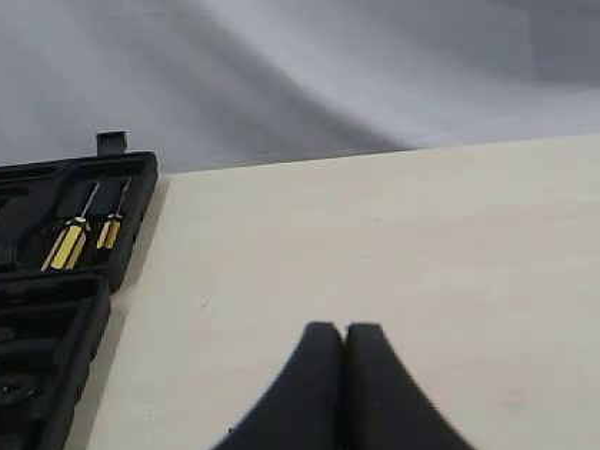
Prompt: distance camera the toolbox at (85, 315)
A rough figure will do.
Response: It's roughly 45 centimeters from the lens.

Prompt: distance camera the spot at pixel (29, 372)
A rough figure will do.
Response: It's roughly 42 centimeters from the lens.

Prompt: distance camera the spot at pixel (435, 246)
A rough figure will do.
Response: It's roughly 54 centimeters from the lens.

Prompt: distance camera the spot at pixel (133, 90)
A rough figure will do.
Response: It's roughly 94 centimeters from the lens.

Prompt: distance camera the spot at pixel (107, 357)
A rough figure will do.
Response: It's roughly 46 centimeters from the lens.

Prompt: distance camera the spot at pixel (553, 16)
A rough figure will do.
Response: It's roughly 81 centimeters from the lens.

Prompt: Give the depth of the spot at pixel (219, 392) relative to the camera. A rough figure will do.
Response: Somewhere near 43 centimeters.

